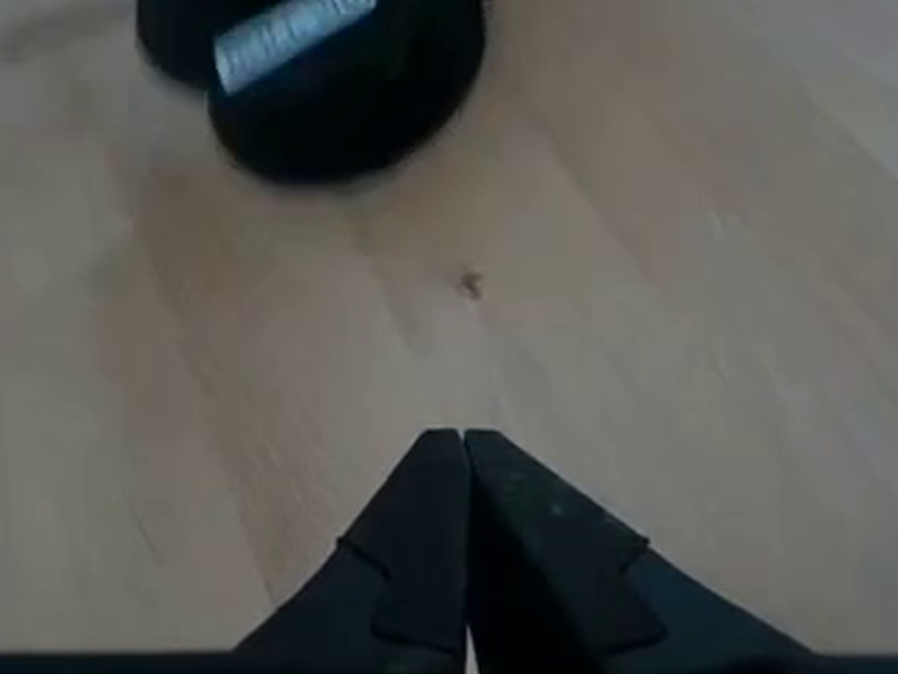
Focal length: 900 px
* **fingertips → the small round black spool:** 0.08 meters
